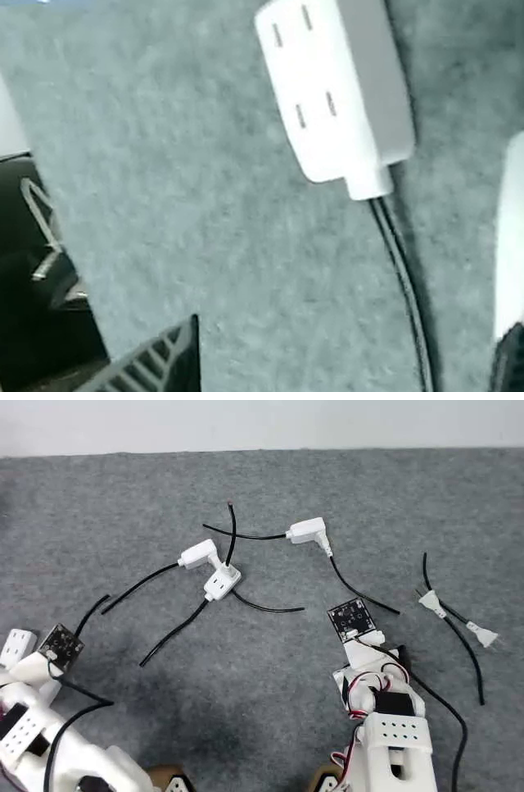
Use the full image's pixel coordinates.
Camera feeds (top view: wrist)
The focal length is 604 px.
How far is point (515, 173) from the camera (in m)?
0.127
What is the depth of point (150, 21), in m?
0.234
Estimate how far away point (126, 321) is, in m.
0.354
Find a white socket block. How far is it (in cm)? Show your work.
Position in the image: (333, 74)
Opposite edges: (278, 103), (400, 68)
Apparent span = √((400 - 278)² + (103 - 68)²) = 127 px
Real span ≈ 3.4 cm
Distance from the camera = focal length × real span / apparent span = 604 × 3.4 / 127 = 16.2 cm
